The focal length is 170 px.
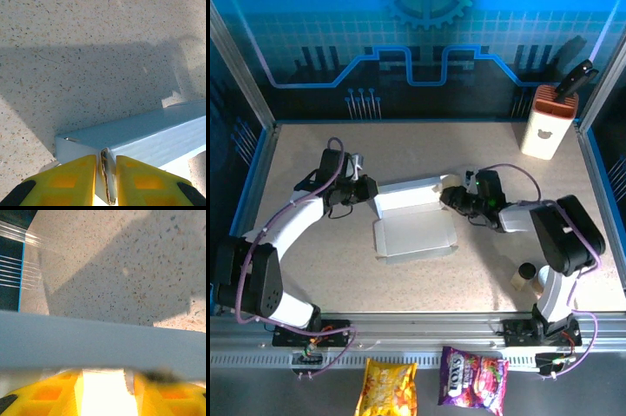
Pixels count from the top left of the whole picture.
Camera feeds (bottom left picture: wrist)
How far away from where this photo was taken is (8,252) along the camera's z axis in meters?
0.669

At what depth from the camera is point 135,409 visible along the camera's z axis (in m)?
0.144

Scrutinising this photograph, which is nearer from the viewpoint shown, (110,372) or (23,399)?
(23,399)

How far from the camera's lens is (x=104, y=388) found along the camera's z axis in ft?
0.594

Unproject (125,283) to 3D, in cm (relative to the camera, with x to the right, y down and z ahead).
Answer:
(2.2, -3.0, 16.9)

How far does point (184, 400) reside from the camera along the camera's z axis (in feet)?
0.191

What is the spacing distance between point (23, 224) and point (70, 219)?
18.01 inches

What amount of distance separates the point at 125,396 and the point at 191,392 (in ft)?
0.345

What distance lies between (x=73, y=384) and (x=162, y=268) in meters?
0.110

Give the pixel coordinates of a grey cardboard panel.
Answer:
[75, 343]

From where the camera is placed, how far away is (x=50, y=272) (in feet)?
1.174

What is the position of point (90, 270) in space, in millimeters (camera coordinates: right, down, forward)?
(-16, -57, 226)

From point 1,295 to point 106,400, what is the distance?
2.088ft

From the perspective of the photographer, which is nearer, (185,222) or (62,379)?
(62,379)

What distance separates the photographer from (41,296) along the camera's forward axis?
0.397 metres

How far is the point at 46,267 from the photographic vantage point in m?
0.386

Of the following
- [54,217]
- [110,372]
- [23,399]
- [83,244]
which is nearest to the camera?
[23,399]

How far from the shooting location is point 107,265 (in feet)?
0.645
